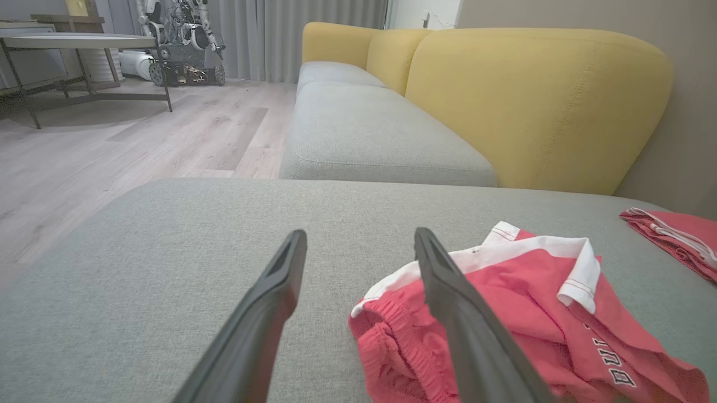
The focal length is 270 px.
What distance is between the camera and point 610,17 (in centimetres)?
77.8

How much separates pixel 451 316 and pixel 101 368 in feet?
0.81

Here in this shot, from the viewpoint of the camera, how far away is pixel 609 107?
58.4 cm

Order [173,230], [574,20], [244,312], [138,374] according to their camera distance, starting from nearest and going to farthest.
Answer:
[244,312] < [138,374] < [173,230] < [574,20]

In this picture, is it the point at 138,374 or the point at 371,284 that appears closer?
the point at 138,374

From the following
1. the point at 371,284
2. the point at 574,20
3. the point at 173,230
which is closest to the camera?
the point at 371,284

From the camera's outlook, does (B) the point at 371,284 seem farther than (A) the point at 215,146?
No

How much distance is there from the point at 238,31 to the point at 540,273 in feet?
12.91

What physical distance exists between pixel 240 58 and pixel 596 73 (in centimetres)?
368.6

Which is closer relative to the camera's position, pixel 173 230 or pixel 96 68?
pixel 173 230

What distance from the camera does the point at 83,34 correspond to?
1.56 metres

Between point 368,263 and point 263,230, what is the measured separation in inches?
5.15

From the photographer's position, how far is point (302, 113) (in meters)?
0.93

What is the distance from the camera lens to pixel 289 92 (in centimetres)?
298.3

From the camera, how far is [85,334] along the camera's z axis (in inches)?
7.91

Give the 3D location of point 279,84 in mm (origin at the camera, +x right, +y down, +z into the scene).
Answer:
(-979, -1604, 3359)

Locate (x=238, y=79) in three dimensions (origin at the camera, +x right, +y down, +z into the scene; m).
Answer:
(-1.470, -1.643, 3.307)

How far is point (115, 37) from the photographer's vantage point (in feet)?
5.10

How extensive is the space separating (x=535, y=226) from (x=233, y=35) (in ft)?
12.66

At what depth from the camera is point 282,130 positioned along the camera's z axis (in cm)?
183.2

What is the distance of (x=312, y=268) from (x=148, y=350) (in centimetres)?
14.2

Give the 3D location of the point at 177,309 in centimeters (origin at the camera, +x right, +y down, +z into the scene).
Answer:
(-15.3, 8.1, 22.6)

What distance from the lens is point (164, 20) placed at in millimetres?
2678
